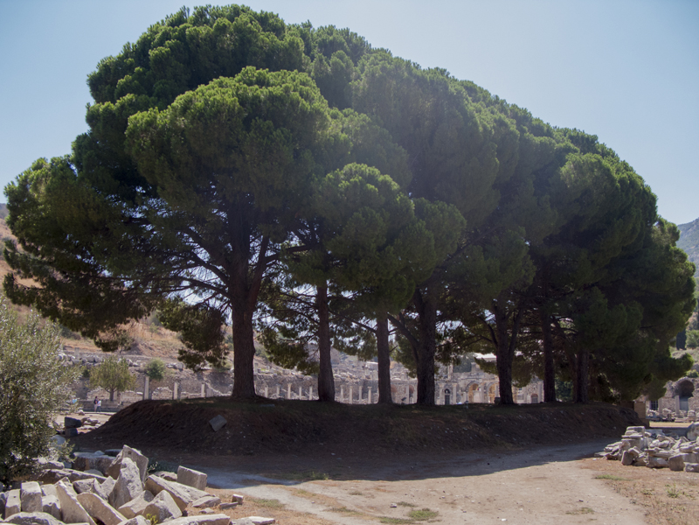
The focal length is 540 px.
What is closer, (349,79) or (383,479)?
(383,479)

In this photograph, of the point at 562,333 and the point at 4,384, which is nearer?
the point at 4,384

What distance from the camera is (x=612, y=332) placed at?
18172 millimetres

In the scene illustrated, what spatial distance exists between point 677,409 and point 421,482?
36.3 m

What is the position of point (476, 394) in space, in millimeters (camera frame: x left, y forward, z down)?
(-11413, 48156, 11805)

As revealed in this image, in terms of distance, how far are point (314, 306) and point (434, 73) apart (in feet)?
25.9

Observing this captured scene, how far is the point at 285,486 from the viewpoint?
327 inches

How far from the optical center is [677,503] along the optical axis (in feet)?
23.0

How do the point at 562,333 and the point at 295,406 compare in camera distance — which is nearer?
the point at 295,406

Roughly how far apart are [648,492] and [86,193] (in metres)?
12.2

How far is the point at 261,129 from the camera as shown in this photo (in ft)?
37.7

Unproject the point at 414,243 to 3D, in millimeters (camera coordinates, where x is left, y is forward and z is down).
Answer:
(-1471, 12125, -425)

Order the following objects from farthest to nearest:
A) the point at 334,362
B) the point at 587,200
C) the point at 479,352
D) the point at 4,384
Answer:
the point at 334,362
the point at 479,352
the point at 587,200
the point at 4,384

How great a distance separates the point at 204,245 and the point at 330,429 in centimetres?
566

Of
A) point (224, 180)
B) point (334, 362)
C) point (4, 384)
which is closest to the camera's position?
point (4, 384)

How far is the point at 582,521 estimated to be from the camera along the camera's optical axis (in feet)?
20.7

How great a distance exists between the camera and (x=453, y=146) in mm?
14555

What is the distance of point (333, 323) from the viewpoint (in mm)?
19562

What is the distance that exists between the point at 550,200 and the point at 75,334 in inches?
1902

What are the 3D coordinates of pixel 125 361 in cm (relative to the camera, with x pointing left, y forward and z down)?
(1326, 3173, 587)

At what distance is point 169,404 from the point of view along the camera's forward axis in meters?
13.7

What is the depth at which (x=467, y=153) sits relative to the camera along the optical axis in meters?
14.6

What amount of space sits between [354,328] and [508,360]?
19.8 feet
